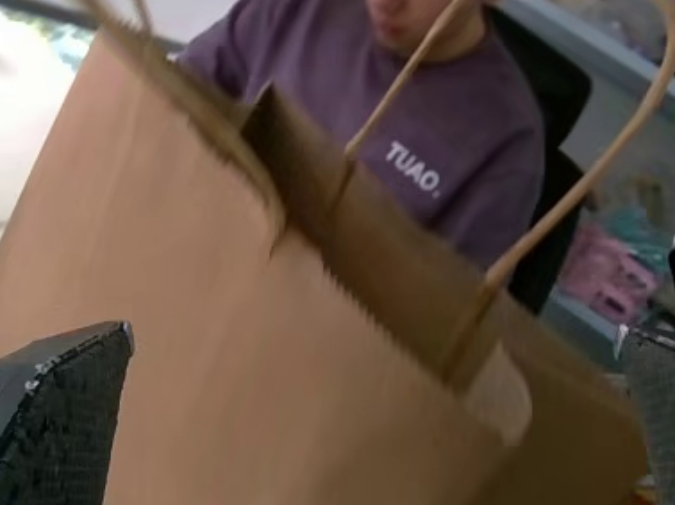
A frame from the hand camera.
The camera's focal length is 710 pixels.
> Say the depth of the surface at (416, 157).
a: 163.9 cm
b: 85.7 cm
b
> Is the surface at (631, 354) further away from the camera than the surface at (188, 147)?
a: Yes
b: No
b
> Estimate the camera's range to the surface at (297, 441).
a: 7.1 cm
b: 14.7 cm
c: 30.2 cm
b
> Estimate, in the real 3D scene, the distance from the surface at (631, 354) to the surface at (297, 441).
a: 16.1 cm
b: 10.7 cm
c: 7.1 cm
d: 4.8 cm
c
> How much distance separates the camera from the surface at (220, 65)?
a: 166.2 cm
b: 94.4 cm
b
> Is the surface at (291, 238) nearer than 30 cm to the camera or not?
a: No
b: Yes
b
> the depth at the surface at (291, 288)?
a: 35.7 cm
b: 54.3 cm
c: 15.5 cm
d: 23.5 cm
c
